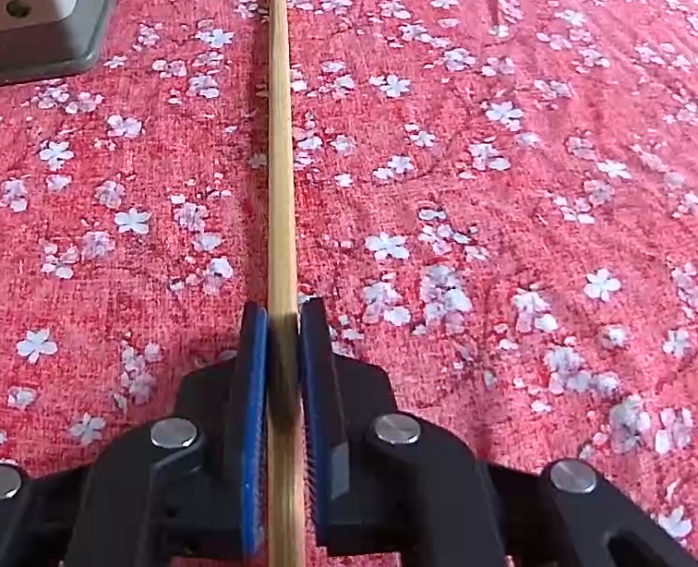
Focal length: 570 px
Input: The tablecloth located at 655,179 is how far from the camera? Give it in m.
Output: 0.161 metres or so.
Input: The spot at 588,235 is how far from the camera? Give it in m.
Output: 0.149 metres or so.
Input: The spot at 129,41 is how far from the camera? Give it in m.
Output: 0.189 metres or so.
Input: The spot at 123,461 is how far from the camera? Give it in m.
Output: 0.074 metres or so.
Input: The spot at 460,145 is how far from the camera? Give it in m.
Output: 0.165 metres or so.
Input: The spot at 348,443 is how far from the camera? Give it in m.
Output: 0.084 metres or so.
